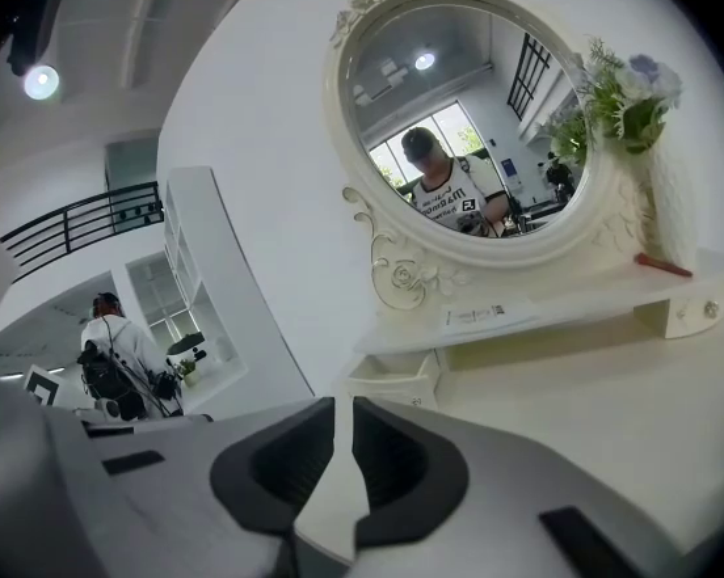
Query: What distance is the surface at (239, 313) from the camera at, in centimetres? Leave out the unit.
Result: 86.2
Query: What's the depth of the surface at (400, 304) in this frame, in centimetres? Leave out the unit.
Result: 44.7
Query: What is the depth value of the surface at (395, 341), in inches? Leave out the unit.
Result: 14.0
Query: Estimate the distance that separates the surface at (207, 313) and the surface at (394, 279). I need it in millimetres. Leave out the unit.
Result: 1486
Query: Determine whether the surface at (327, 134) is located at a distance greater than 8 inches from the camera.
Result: yes
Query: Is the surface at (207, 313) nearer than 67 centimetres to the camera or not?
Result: no
